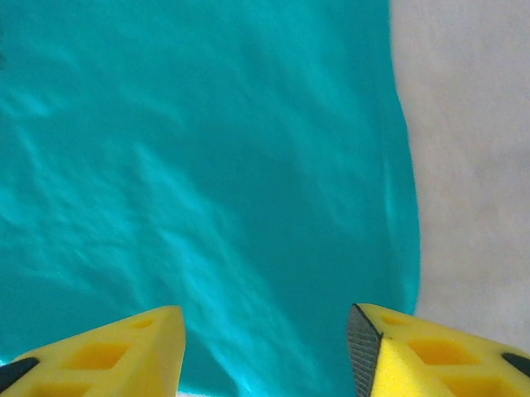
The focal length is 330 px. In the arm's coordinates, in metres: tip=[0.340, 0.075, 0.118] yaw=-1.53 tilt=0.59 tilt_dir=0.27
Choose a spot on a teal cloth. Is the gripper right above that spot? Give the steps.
Teal cloth: at (204, 156)
Going straight down, the gripper lands at: (291, 278)
Offset right in the image ≈ -0.053 m
Offset up in the image ≈ 0.075 m
Image right, in the arm's axes = (cos(yaw), sin(yaw)) = (cos(-1.53), sin(-1.53)) = (0.041, -0.999)
Image up, in the arm's axes = (-sin(yaw), cos(yaw)) = (0.999, 0.041)
Move = offset right × image right + offset up × image up = -0.053 × (0.041, -0.999) + 0.075 × (0.999, 0.041) = (0.073, 0.056) m
Goal = tip + move = (0.340, 0.075) + (0.073, 0.056) = (0.413, 0.131) m
Length of the move = √(0.073² + 0.056²) = 0.092 m
Lined up (within 0.02 m)? 0.092 ≥ 0.02, so no
